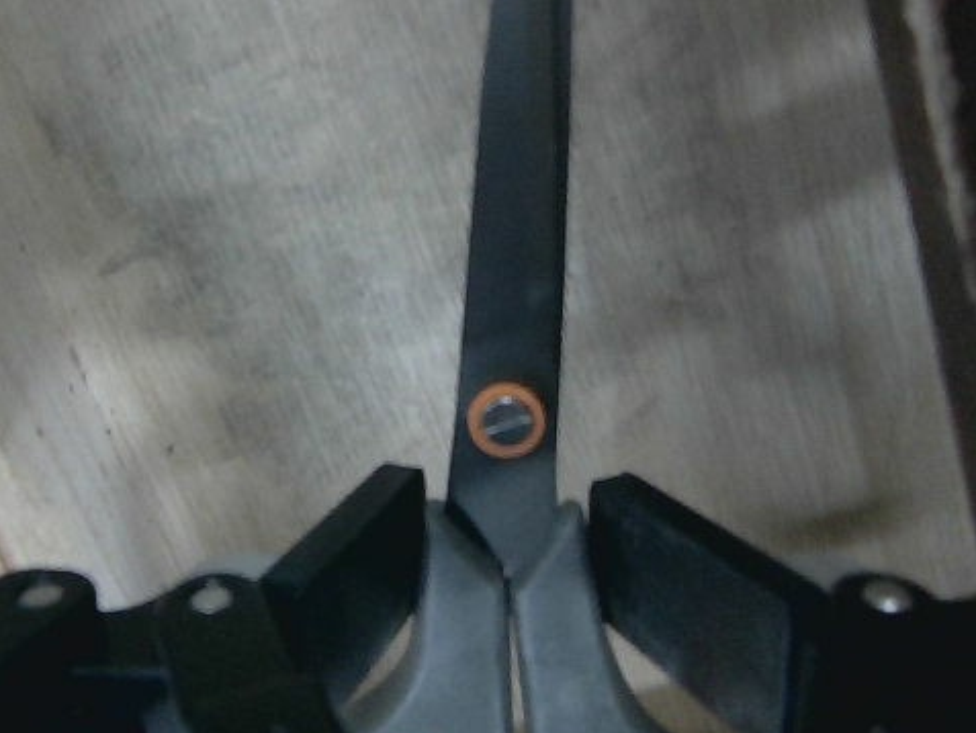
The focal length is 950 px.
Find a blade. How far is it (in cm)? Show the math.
Pixel: (506, 496)
Edges: (478, 170), (566, 173)
Apparent size = sqrt((566 - 478)**2 + (173 - 170)**2) = 88 px
Physical size ~ 1.2 cm
Distance from the camera = focal length * physical size / apparent size = 950 * 1.2 / 88 = 13.0 cm
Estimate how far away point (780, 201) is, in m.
0.195
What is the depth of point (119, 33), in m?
0.191
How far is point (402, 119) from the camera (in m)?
0.193
